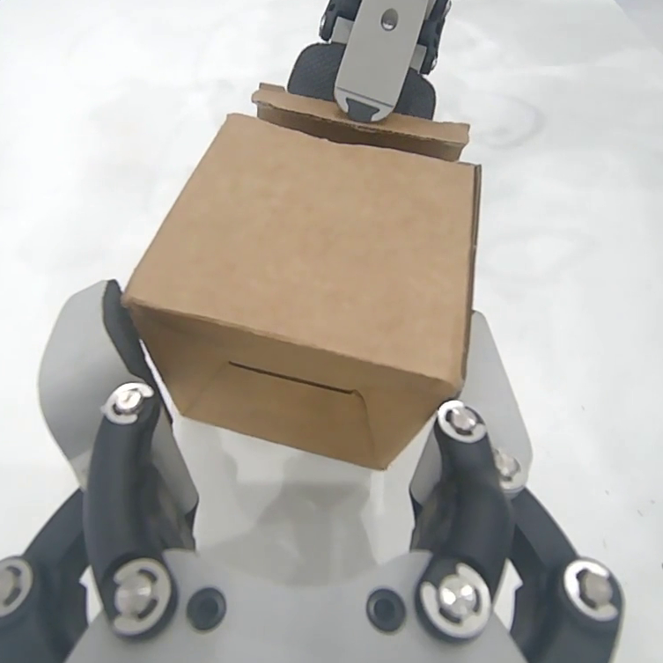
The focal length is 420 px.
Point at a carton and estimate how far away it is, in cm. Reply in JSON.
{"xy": [309, 262], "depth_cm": 10.0}
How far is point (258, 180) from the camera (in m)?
0.12
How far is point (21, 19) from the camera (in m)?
0.33
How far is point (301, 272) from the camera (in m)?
0.10
